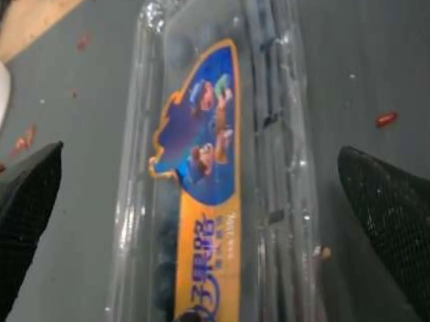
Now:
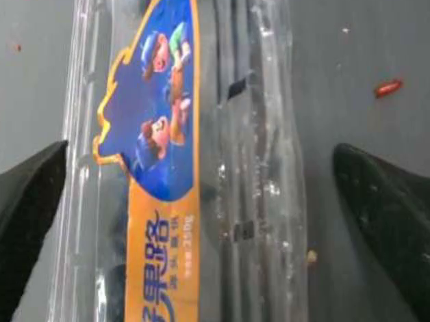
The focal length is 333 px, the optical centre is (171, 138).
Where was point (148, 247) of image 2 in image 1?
[197, 241]
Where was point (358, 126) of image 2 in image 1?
[363, 149]
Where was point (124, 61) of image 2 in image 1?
[175, 102]
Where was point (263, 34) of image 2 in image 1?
[290, 83]
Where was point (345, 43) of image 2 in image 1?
[352, 85]
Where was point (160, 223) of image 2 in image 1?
[206, 221]
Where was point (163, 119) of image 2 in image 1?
[209, 145]
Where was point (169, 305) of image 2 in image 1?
[215, 282]
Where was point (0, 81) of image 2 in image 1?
[57, 122]
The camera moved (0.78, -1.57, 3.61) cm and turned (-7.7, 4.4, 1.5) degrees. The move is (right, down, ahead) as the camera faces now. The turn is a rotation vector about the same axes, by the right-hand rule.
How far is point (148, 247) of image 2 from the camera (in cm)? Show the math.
In image 1: (197, 241)
Lens distortion: small, but non-square pixels can throw off triangulation
Estimated depth ~ 11.9 cm
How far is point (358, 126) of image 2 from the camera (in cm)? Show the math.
In image 1: (363, 149)
Lens distortion: small
With the camera's turn undone = (363, 149) rotated by (7.7, -4.4, -1.5) degrees = (331, 100)
Disparity in x = 331 - 358 = -27 px
Pixels from centre = 331 - 171 = 160 px
Depth = (focal length * move right - pixels from centre * move ahead) / disparity = (333 * 0.78 - 160 * 3.61) / (-27) = (259.74 - 577.6) / (-27) = -317.86 / (-27) = 11.8 cm
